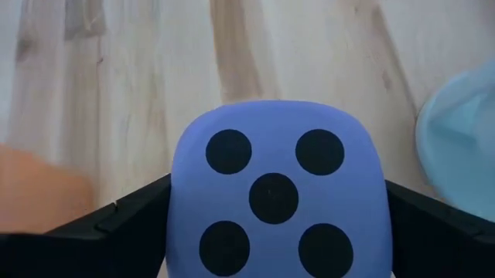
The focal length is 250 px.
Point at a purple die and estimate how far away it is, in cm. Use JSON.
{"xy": [279, 208], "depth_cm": 8.0}
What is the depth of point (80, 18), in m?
0.223
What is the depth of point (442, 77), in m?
0.175
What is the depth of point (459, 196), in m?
0.146
